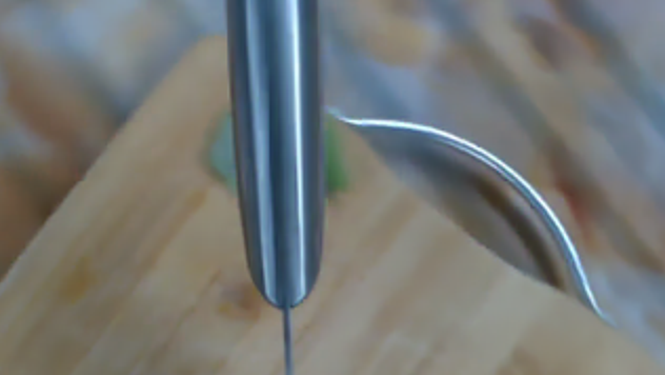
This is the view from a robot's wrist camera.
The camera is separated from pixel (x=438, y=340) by 33.4 centimetres.
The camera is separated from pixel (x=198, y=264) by 32.9 centimetres.
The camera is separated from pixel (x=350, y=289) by 33.3 centimetres.
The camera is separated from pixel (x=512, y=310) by 33.8 centimetres.
